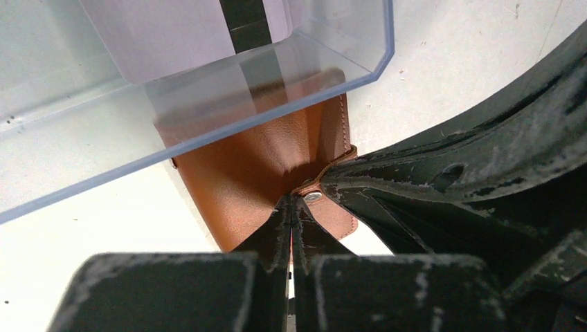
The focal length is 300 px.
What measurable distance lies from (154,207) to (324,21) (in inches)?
4.49

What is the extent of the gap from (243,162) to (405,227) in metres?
0.07

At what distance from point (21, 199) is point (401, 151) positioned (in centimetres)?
14.9

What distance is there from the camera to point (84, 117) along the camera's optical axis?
0.362ft

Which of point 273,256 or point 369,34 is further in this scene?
point 369,34

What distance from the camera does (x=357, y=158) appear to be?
0.13m

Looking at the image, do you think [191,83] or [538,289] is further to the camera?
[191,83]

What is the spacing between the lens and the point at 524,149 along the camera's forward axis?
50 mm

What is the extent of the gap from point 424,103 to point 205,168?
12.1 centimetres

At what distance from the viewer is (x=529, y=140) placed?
0.05 meters

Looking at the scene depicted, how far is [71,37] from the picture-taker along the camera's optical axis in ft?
0.32

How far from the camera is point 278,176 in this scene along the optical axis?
14.5 centimetres

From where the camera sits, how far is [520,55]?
0.551 feet

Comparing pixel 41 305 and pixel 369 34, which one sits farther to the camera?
pixel 41 305

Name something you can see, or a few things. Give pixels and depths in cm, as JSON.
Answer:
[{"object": "silver snap", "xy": [313, 197], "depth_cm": 15.6}]

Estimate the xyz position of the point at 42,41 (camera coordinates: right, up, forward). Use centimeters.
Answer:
(-8.1, 4.0, 9.4)

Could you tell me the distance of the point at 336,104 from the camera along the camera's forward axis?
138 mm

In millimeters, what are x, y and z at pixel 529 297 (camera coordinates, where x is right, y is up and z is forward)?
(52, -29, 66)
